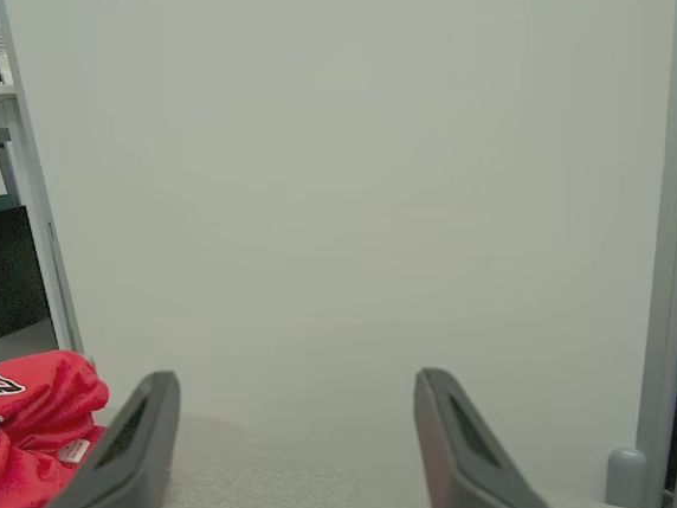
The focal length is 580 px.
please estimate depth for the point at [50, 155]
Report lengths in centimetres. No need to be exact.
~100 cm
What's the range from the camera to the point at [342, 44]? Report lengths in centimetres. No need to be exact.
~70 cm
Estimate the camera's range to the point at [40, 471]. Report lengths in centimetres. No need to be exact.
~39 cm
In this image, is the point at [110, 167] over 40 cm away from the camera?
yes
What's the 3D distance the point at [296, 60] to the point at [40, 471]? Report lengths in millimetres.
~544 mm
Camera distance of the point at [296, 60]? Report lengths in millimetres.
~734 mm
